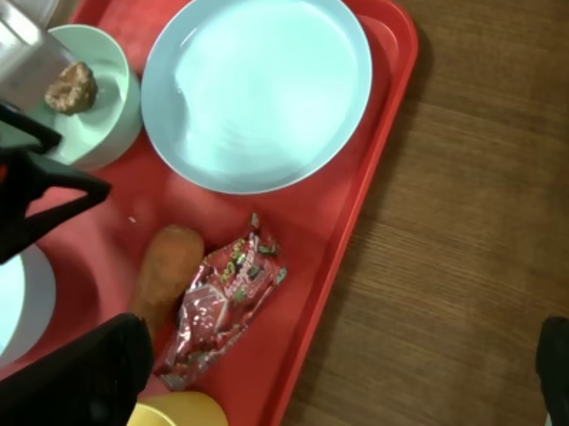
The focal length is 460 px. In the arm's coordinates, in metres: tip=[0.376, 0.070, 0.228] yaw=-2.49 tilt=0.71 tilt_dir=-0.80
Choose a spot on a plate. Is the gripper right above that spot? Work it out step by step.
Plate: at (257, 77)
Where the gripper would land: (376, 310)
Gap right in the picture ≈ -0.094 m
Gap up in the picture ≈ 0.181 m
Picture right, in the arm's axes = (cos(yaw), sin(yaw)) = (cos(-2.49), sin(-2.49)) = (-0.795, -0.606)
Picture up, in the arm's axes = (-sin(yaw), cos(yaw)) = (0.606, -0.795)
Move = gap right × picture right + gap up × picture up = -0.094 × (-0.795, -0.606) + 0.181 × (0.606, -0.795) = (0.184, -0.087) m
New position = tip + move = (0.376, 0.070) + (0.184, -0.087) = (0.560, -0.017) m
Length of the move = √(0.184² + (-0.087)²) = 0.204 m
Lined up (within 0.02 m)? 0.204 ≥ 0.02, so no
